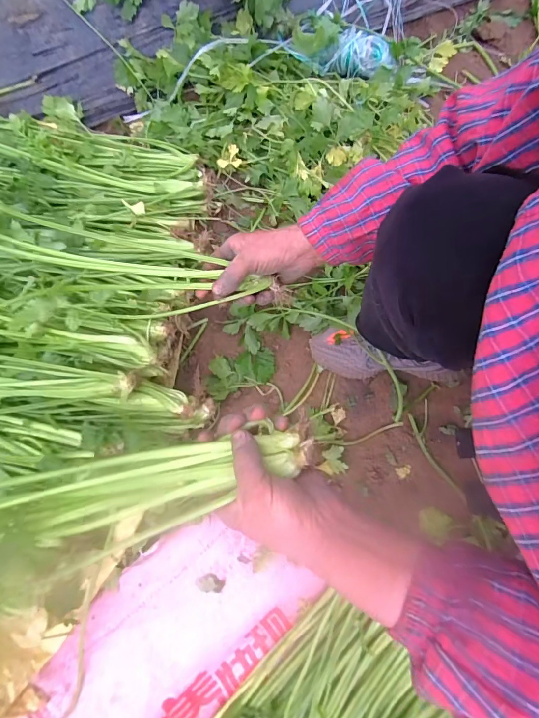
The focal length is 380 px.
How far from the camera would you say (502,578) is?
10.98 inches

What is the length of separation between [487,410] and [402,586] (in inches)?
5.58

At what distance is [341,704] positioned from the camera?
0.60 m

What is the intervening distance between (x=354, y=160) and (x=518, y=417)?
1.922ft

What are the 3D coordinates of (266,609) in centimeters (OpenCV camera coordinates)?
(-0.2, 33.6, 62.0)

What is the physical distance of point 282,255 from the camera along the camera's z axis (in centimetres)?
38.0

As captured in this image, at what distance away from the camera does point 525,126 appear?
0.691 ft

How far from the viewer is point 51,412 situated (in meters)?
0.60

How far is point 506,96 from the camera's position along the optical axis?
0.793 feet

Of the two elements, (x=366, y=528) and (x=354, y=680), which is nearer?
(x=366, y=528)

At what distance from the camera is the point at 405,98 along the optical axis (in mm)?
644

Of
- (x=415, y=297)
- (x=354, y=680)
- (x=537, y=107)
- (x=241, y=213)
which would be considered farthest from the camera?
(x=241, y=213)

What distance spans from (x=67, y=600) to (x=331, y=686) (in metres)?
0.38

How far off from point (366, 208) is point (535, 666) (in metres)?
0.34

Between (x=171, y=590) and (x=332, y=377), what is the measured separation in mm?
379

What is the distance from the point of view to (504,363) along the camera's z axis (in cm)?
20.8

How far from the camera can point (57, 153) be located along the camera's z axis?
1.949ft

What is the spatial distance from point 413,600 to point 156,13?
2.881 ft

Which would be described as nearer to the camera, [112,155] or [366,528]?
[366,528]

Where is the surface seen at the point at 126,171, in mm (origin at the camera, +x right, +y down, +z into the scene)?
(-252, -339, 626)

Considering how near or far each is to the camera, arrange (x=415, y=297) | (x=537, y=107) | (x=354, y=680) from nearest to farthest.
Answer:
(x=537, y=107), (x=415, y=297), (x=354, y=680)

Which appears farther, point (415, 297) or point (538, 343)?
point (415, 297)

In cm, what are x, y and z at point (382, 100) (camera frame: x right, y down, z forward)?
(22.0, -50.8, 64.5)
